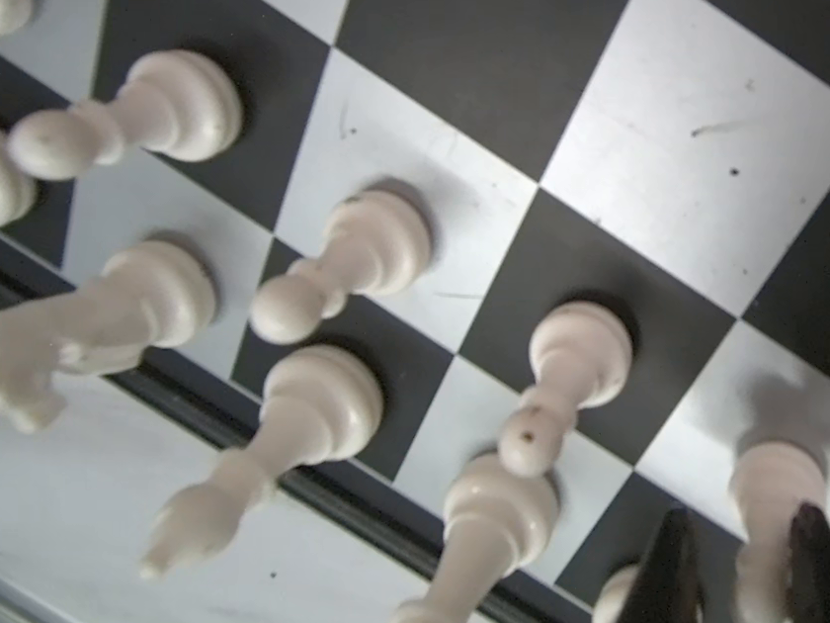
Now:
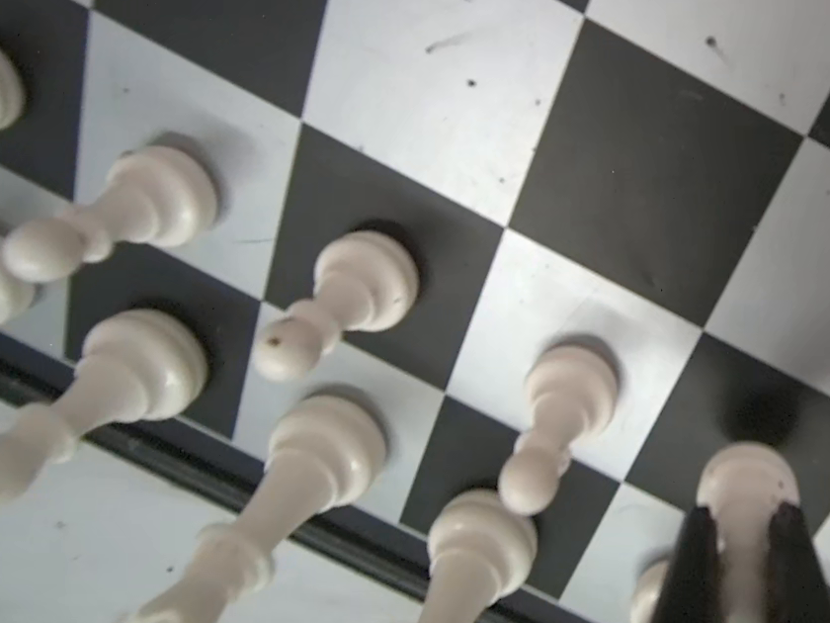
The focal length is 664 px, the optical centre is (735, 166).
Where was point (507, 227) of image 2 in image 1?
[740, 319]
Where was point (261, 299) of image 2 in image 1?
[455, 352]
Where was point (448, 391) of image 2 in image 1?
[636, 467]
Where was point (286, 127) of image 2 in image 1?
[520, 189]
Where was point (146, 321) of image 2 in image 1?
[333, 361]
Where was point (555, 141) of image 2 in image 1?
[813, 241]
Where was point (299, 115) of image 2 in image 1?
[538, 179]
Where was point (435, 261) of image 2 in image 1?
[649, 340]
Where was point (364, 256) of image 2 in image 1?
[590, 335]
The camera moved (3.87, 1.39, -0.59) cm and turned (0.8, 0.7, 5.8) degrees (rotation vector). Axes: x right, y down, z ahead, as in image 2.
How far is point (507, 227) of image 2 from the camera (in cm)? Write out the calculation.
In image 1: (740, 319)
Lens distortion: small, but non-square pixels can throw off triangulation
Depth by eye: about 10.7 cm
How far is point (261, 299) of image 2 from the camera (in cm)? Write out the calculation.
In image 1: (455, 352)
Lens distortion: small, but non-square pixels can throw off triangulation
Depth by eye: about 11.8 cm
